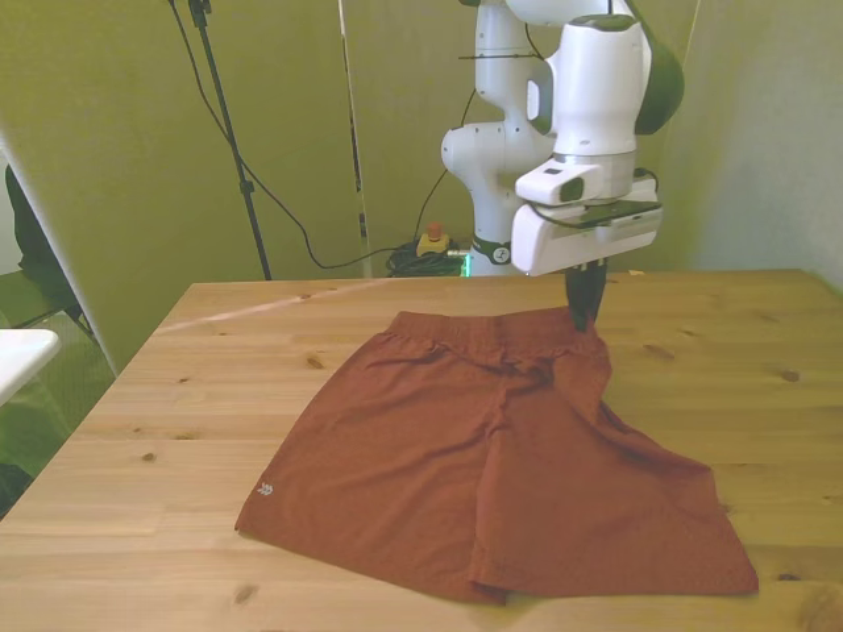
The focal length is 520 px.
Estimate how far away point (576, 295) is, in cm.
62.8
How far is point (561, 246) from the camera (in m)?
0.572
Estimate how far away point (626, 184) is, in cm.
55.2
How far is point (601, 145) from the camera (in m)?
0.527
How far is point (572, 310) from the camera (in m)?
0.649
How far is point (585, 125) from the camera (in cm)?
52.5
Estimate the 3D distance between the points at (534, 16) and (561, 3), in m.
0.041
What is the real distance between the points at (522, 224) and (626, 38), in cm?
19.8
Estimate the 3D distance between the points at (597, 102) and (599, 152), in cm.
4.8
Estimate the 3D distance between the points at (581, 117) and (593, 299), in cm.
21.9
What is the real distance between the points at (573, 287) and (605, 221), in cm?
8.5
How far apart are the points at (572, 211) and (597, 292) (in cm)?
13.2
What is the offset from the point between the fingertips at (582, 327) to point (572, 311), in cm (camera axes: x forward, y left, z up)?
-1.0, 1.6, 2.0
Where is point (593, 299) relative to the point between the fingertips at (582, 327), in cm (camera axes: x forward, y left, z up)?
-2.4, -0.5, 3.5
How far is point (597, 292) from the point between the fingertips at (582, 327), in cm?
5.0
